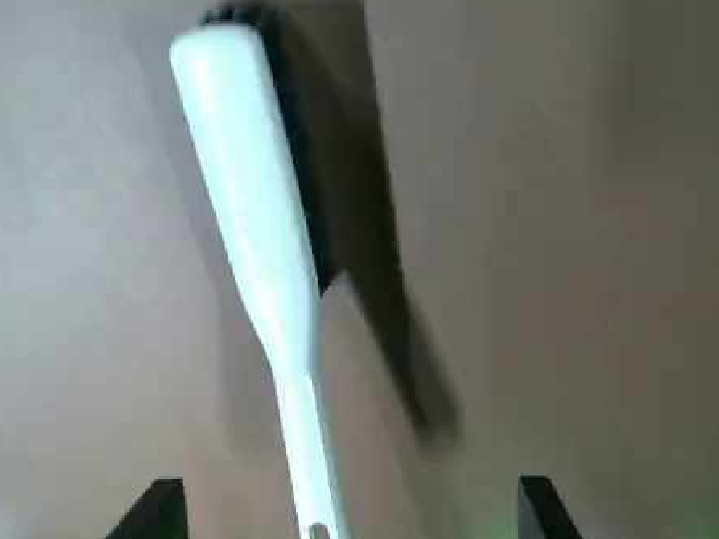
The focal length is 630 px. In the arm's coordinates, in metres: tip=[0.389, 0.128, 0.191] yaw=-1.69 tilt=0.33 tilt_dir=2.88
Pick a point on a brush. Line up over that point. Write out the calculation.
Brush: pixel (261, 251)
Where the gripper would land: (392, 220)
Error right in the picture ≈ -0.054 m
Error up in the picture ≈ 0.009 m (measured in the arm's xy plane; from this camera angle, the point appears below the landing spot)
Picture right, in the arm's axes = (cos(yaw), sin(yaw)) = (cos(-1.69), sin(-1.69)) = (-0.119, -0.993)
Picture up, in the arm's axes = (-sin(yaw), cos(yaw)) = (0.993, -0.119)
Move = error right × picture right + error up × picture up = -0.054 × (-0.119, -0.993) + 0.009 × (0.993, -0.119) = (0.015, 0.053) m
Target = tip + move = (0.389, 0.128) + (0.015, 0.053) = (0.404, 0.181) m
Length of the move = √(0.015² + 0.053²) = 0.055 m
Lined up before moving (within 0.02 m)? 0.055 ≥ 0.02, so no
